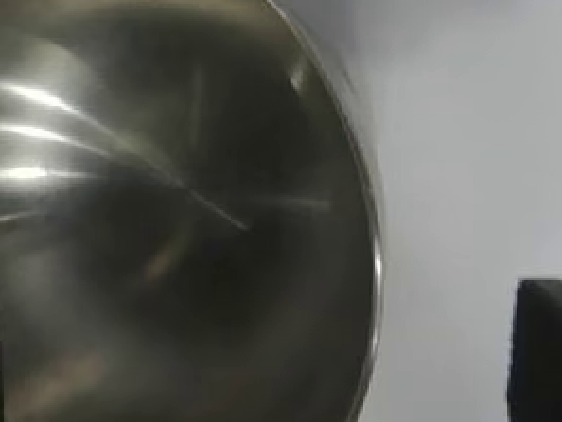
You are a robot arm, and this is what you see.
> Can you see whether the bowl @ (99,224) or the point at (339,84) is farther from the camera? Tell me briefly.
The bowl @ (99,224), by depth.
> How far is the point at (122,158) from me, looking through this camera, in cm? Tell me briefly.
Roughly 37.3 centimetres from the viewpoint.
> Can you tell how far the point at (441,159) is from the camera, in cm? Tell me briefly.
Approximately 34.0 centimetres.
